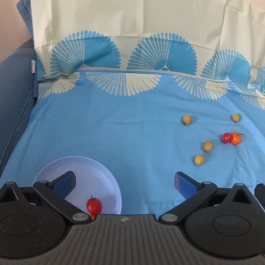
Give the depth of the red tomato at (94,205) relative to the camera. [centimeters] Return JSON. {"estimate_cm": 24.5}
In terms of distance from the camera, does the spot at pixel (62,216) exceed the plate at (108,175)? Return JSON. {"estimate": false}
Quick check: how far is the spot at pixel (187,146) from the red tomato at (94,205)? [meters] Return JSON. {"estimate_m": 0.254}
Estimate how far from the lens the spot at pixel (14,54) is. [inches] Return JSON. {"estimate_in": 15.1}
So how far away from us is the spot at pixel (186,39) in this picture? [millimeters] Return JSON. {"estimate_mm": 443}
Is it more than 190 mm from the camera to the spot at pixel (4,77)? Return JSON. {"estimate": true}
